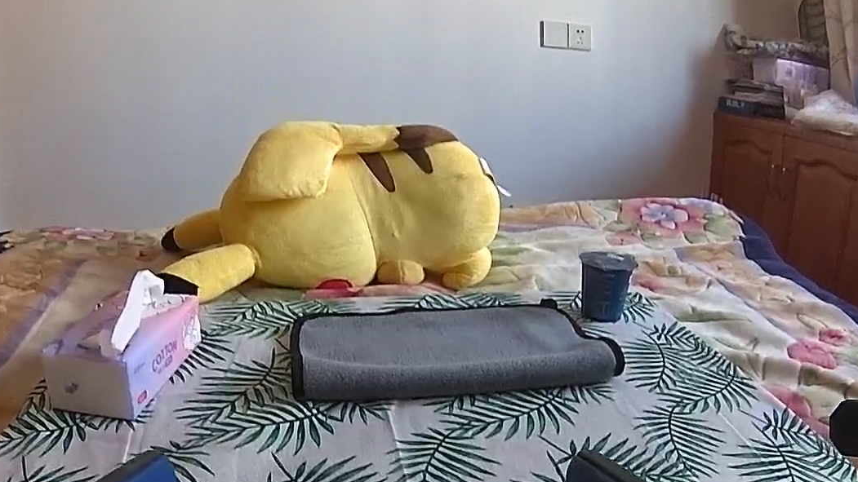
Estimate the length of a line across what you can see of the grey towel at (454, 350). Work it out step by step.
Real size ~ 28.5 cm
Edge pixels: (292, 359), (615, 343)
Size in pixels = sqrt((615 - 292)**2 + (359 - 343)**2) = 323 px
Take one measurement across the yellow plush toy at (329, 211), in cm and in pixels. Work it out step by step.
Real size ~ 21.0 cm
Edge pixels: (325, 122), (332, 279)
Size in pixels = sqrt((332 - 325)**2 + (279 - 122)**2) = 157 px
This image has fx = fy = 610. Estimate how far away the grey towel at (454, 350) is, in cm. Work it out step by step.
Depth = focal length * real size / size in pixels = 610 * 28.5 / 323 = 53.8 cm
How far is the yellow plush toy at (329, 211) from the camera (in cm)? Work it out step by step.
Depth = focal length * real size / size in pixels = 610 * 21.0 / 157 = 81.6 cm
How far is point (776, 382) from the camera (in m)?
0.544
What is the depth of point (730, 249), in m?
0.965
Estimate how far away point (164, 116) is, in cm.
166.2
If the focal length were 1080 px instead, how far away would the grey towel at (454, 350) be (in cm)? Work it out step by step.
Depth = focal length * real size / size in pixels = 1080 * 28.5 / 323 = 95.3 cm
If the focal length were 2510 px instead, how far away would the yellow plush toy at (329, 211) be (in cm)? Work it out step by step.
Depth = focal length * real size / size in pixels = 2510 * 21.0 / 157 = 335.7 cm
